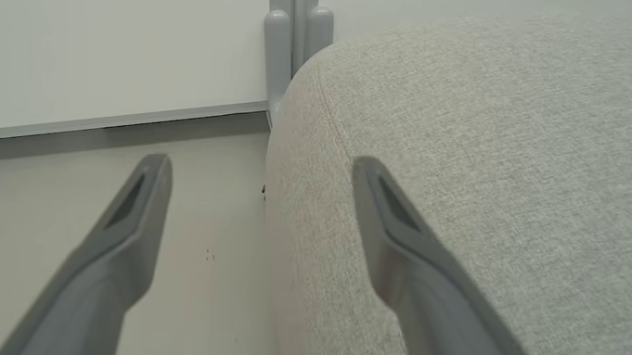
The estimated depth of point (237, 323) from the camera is 54.8 centimeters.
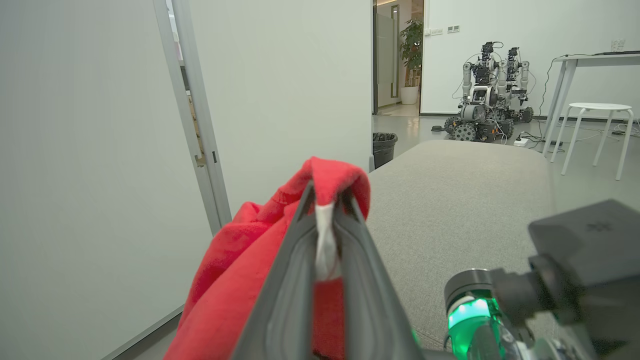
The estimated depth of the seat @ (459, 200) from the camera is 59.5 centimeters.
